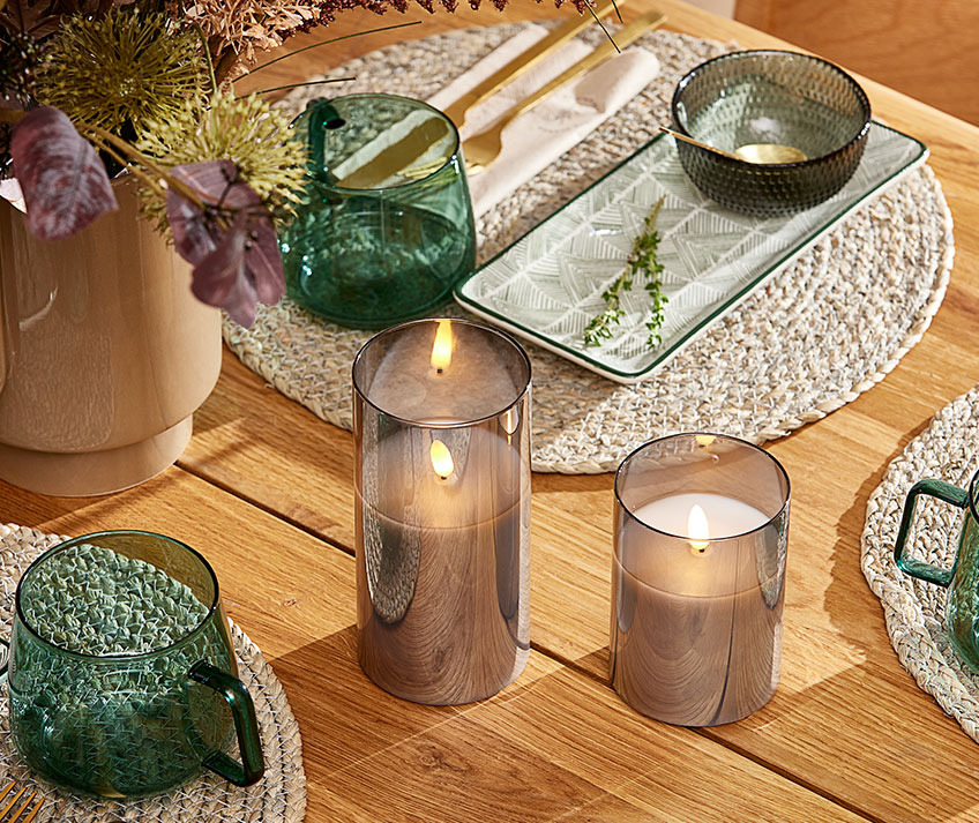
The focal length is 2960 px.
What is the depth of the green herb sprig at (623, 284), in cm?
155.0
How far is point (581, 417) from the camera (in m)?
1.53
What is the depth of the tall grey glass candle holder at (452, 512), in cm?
131.1
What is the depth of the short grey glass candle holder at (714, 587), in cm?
131.7
